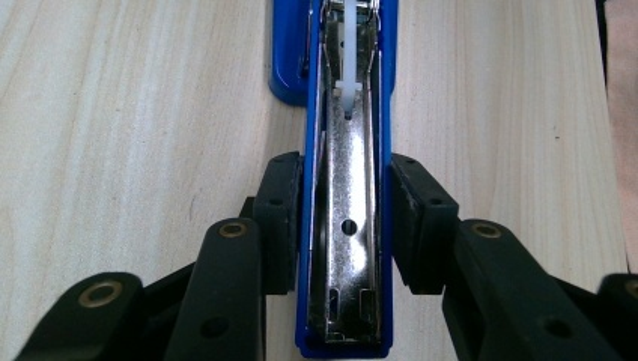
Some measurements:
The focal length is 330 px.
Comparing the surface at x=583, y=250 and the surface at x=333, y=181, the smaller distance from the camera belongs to the surface at x=333, y=181.
